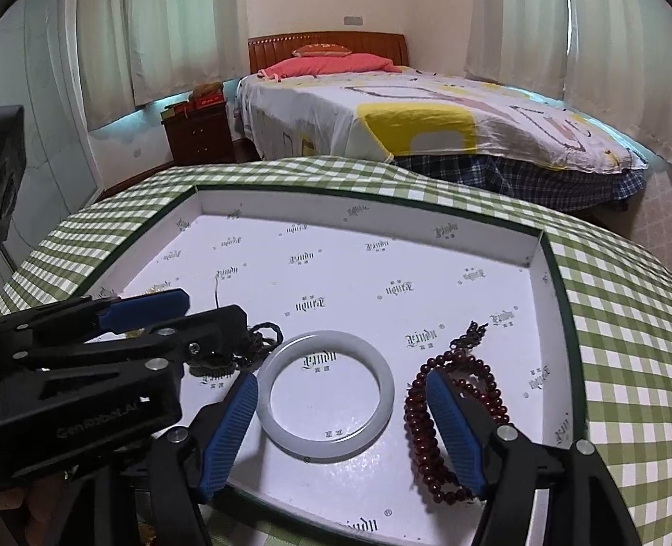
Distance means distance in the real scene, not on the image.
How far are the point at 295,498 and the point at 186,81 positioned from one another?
2.508 m

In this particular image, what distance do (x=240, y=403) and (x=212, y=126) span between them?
214.3 centimetres

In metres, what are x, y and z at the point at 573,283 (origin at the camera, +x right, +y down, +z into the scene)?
(0.203, 0.003, 0.192)

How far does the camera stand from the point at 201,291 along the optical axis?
0.205 metres

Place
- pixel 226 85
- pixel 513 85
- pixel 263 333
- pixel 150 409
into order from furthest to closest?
1. pixel 226 85
2. pixel 513 85
3. pixel 263 333
4. pixel 150 409

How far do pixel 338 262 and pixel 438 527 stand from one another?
18.1cm

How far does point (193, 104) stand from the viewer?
1.650 metres

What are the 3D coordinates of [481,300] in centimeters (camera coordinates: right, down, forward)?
(9.8, 1.7, 18.2)

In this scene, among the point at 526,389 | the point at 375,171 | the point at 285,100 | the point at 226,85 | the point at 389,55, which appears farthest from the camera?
the point at 389,55

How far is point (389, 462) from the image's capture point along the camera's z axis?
0.364 ft

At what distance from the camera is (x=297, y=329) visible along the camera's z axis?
0.571 ft

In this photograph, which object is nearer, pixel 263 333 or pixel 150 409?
pixel 150 409

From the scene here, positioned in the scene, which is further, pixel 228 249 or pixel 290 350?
pixel 228 249

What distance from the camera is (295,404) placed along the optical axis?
0.448 feet

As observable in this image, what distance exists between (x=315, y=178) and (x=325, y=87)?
424mm

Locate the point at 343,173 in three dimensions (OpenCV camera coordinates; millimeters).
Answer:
(10, -130, 371)

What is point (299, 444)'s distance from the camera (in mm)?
116

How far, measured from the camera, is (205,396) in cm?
14.1

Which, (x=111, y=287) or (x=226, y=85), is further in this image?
(x=226, y=85)

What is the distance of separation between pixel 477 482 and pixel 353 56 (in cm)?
231.2

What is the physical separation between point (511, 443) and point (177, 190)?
440 millimetres

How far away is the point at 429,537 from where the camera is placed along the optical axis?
0.266ft

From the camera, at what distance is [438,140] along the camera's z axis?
0.434 meters
